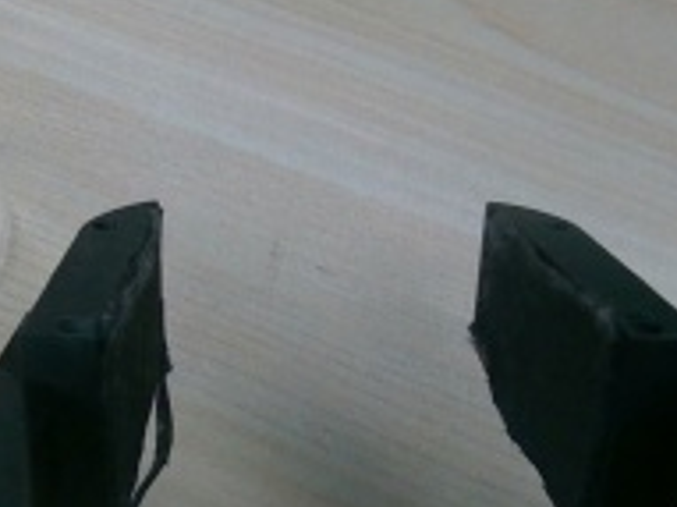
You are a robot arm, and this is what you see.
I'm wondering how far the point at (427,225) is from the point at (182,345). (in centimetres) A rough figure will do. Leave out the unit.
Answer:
5
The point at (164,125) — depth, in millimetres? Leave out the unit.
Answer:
160
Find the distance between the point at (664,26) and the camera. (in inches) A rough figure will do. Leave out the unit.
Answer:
7
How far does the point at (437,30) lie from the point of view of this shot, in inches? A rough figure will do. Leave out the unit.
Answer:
7
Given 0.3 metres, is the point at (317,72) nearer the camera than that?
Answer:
Yes
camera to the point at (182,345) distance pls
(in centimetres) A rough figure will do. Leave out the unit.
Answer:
14
